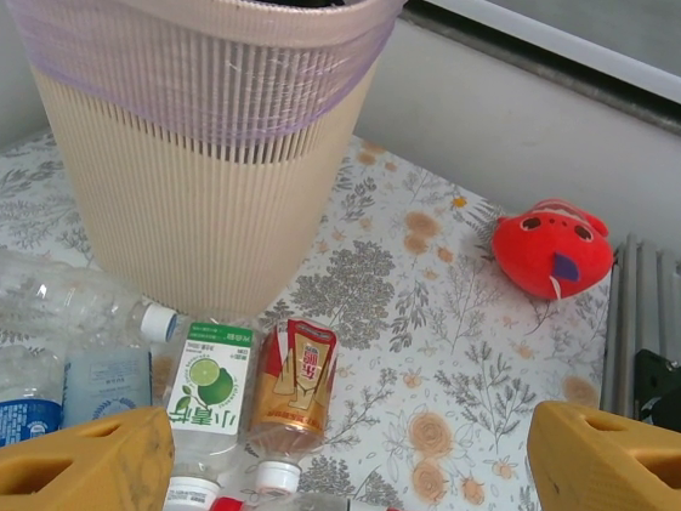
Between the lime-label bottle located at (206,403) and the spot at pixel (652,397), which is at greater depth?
the spot at pixel (652,397)
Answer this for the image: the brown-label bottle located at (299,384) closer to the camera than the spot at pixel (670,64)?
yes
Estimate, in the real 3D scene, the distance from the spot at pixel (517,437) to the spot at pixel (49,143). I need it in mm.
609 millimetres
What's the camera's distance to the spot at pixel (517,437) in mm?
440 millimetres
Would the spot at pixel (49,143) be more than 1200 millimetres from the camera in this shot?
no
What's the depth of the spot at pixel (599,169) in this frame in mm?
723 millimetres
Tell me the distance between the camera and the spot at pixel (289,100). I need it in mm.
278 millimetres
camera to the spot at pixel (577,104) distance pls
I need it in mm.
687 millimetres
